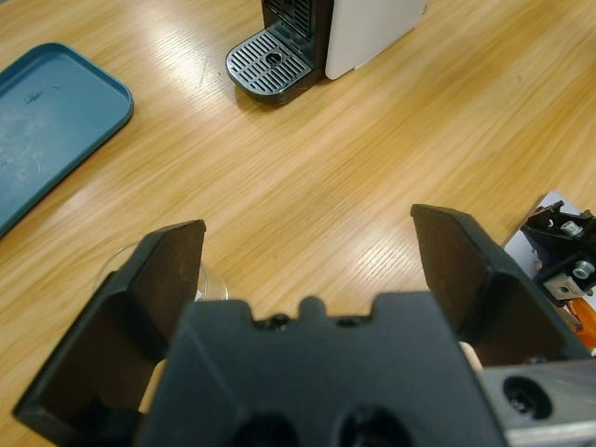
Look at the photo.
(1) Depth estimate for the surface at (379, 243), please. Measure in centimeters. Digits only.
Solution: 28.6
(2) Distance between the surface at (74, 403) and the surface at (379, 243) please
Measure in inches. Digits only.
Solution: 10.4
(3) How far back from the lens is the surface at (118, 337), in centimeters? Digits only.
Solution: 7.5
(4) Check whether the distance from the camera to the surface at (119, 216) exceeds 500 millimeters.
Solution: No.
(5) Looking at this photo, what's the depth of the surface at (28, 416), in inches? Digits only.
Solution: 2.0
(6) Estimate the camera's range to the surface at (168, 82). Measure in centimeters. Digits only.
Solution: 32.5
